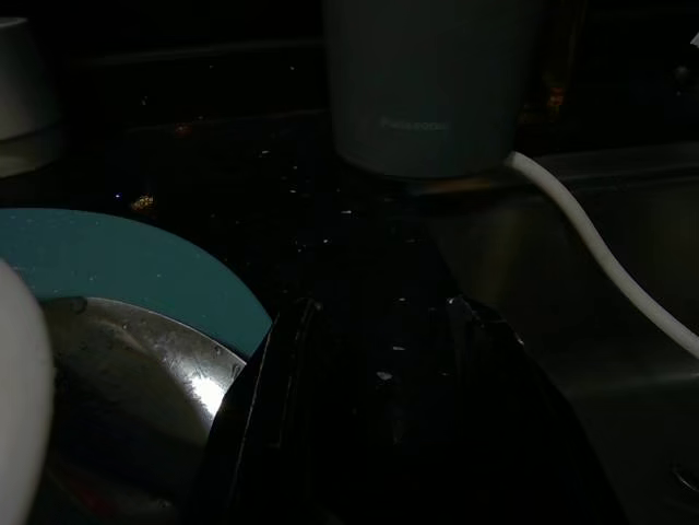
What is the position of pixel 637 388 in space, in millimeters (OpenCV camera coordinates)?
(246, 114, 386)

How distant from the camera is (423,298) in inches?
6.50

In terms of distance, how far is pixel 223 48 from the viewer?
0.326 meters

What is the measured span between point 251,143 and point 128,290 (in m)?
0.201

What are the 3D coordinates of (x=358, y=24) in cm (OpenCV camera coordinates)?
(0.2, -11.5, 21.9)

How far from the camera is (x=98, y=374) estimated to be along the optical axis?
4.45 inches

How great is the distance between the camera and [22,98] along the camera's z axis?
260mm

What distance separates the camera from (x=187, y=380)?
0.372 ft

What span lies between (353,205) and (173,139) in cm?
16.3

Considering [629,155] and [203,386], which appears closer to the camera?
[203,386]

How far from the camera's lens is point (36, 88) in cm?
26.6

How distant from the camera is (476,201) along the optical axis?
287 millimetres

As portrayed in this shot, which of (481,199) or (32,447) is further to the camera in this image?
(481,199)

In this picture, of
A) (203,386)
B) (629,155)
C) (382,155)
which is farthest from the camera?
(629,155)

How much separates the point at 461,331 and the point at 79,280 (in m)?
0.112

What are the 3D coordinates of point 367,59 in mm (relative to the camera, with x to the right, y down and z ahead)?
(6, -100, 226)

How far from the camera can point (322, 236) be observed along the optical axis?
208 mm

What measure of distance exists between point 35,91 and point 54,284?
20.0cm

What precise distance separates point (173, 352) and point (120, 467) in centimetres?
3.0

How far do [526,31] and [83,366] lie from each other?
9.22 inches

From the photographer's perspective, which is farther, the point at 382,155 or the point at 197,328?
the point at 382,155

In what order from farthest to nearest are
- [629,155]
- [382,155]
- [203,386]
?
[629,155] → [382,155] → [203,386]

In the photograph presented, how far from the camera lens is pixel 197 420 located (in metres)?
0.106
